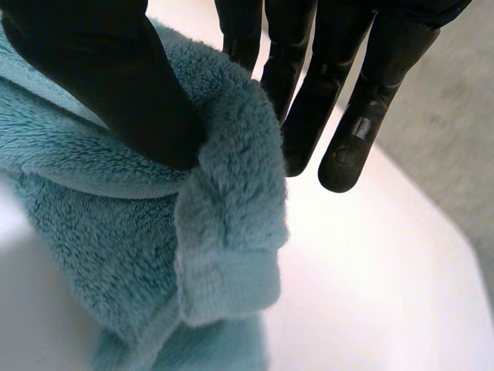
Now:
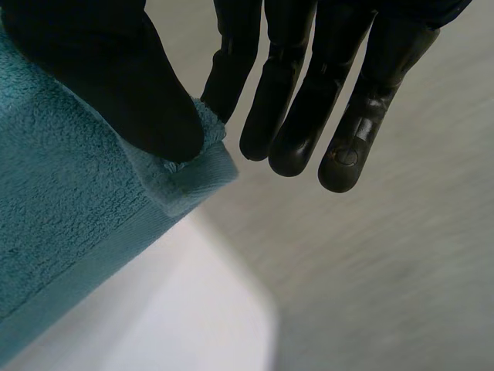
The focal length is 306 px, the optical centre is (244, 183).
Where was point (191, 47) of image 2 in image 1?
out of view
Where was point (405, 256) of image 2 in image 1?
out of view
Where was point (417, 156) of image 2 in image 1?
out of view
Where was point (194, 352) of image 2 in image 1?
[426, 254]
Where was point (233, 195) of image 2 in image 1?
[428, 109]
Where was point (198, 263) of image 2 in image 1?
[397, 181]
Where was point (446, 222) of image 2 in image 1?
out of view
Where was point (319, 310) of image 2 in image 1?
out of view
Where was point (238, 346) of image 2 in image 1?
[456, 259]
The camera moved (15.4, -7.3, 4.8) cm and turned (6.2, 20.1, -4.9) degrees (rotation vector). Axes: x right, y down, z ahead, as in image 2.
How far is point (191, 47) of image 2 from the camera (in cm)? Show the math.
Match in image 1: out of view, so can't triangulate
Depth ~ 54.2 cm
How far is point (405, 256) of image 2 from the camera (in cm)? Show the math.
Match in image 1: out of view, so can't triangulate
Depth ~ 57.2 cm
